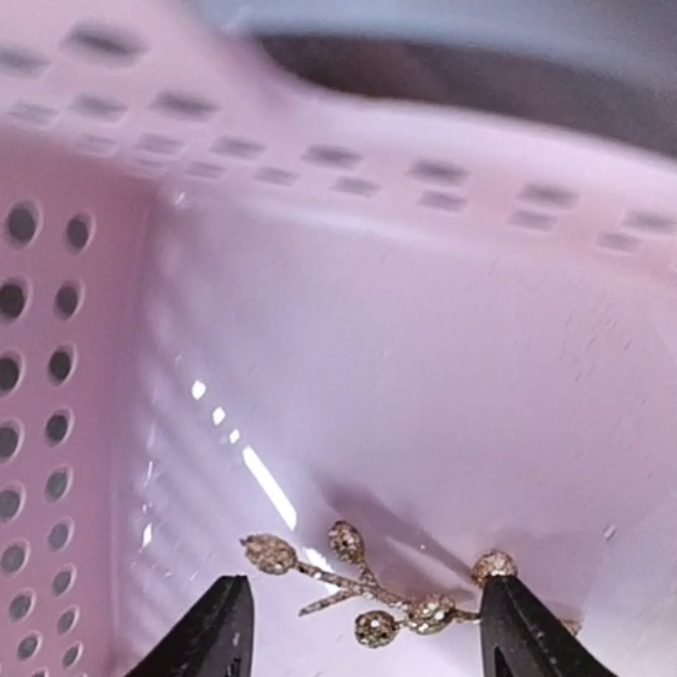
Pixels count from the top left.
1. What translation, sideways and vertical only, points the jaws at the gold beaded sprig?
1.5 centimetres right, then 1.2 centimetres down
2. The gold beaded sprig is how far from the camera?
10.2 centimetres
